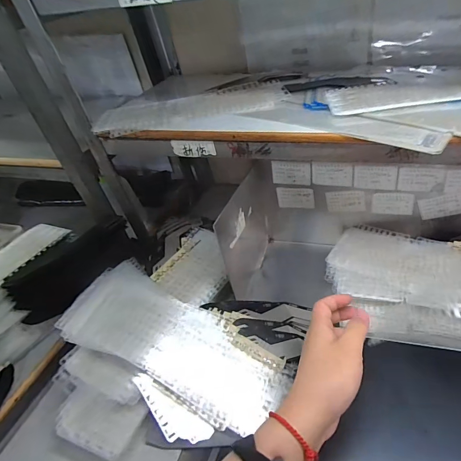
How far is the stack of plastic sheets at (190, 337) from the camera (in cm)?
40.0
